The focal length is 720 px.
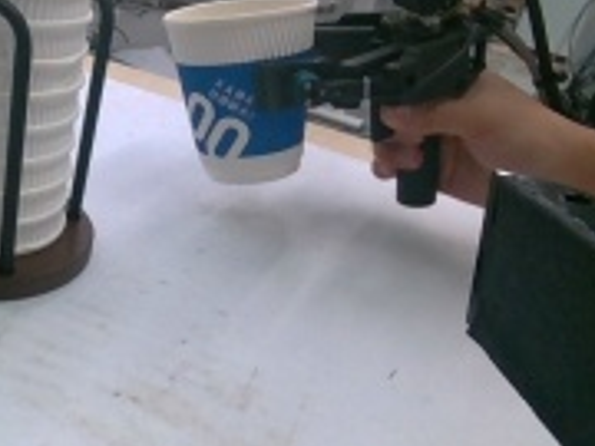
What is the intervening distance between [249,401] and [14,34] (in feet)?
0.55

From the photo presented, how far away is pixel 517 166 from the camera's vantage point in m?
0.41

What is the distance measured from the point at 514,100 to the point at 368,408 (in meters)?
0.19

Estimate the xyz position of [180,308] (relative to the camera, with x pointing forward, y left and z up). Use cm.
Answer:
(32.7, 5.5, -3.9)

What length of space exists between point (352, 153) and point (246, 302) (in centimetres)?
27.0

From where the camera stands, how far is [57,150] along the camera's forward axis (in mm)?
299

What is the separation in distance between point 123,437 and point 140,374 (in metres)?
0.04

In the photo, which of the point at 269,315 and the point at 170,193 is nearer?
the point at 269,315

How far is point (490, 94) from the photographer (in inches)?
15.89

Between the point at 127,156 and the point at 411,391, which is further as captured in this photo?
the point at 127,156

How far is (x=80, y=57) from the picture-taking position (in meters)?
0.29

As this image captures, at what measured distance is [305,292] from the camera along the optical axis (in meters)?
0.37

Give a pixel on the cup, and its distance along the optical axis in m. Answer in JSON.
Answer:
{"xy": [246, 110], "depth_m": 0.380}

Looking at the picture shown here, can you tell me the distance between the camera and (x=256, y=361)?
1.014 ft

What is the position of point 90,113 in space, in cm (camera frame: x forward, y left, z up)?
(32.8, 9.8, 5.2)

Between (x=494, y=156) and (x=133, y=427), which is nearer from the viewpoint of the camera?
(x=133, y=427)

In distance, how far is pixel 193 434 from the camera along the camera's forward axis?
260 millimetres

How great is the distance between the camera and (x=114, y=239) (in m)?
0.37
